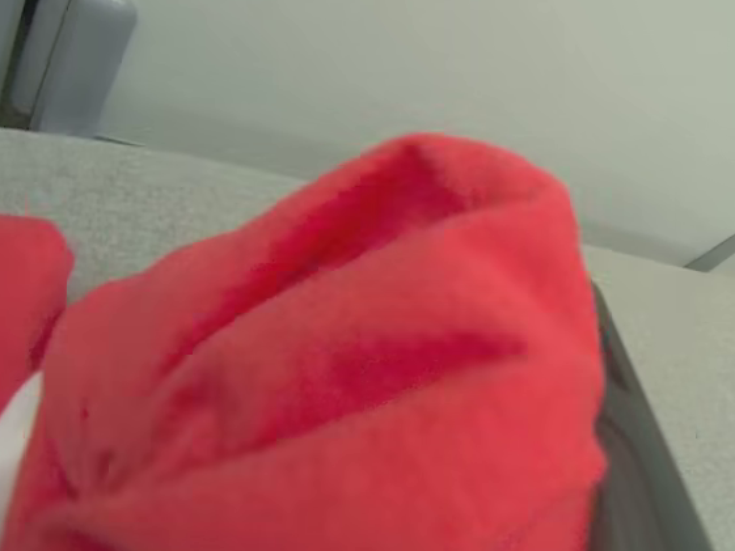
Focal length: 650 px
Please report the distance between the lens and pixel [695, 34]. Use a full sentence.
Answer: From the lens, pixel [695, 34] is about 23.5 inches away.
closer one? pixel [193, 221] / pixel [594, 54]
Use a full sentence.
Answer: In the depth comparison of pixel [193, 221] and pixel [594, 54], the closer one is pixel [193, 221].
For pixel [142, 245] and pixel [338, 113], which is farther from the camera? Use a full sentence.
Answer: Between pixel [142, 245] and pixel [338, 113], the one lying at greater depth is pixel [338, 113].
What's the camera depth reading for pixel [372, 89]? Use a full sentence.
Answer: Pixel [372, 89] is at a depth of 25.2 inches.
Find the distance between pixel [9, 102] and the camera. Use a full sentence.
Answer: Measured from the camera, pixel [9, 102] is 23.3 inches away.
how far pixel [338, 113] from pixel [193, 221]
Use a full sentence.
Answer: The real-world distance between pixel [338, 113] and pixel [193, 221] is approximately 15.4 inches.
